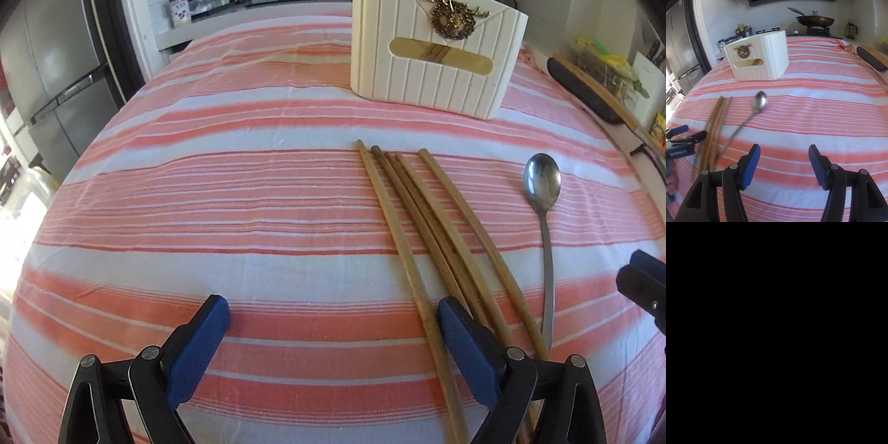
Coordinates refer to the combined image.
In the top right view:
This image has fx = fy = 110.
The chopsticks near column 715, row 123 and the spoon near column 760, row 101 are 10.9 centimeters apart.
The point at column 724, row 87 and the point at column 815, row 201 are 35.5 centimeters apart.
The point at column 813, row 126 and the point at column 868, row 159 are 10.6 centimeters apart.
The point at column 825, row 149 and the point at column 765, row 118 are 11.0 centimeters apart.
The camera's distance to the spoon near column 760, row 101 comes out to 19.0 centimeters.
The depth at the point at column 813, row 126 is 15.7 centimeters.
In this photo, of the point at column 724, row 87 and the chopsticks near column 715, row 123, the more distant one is the point at column 724, row 87.
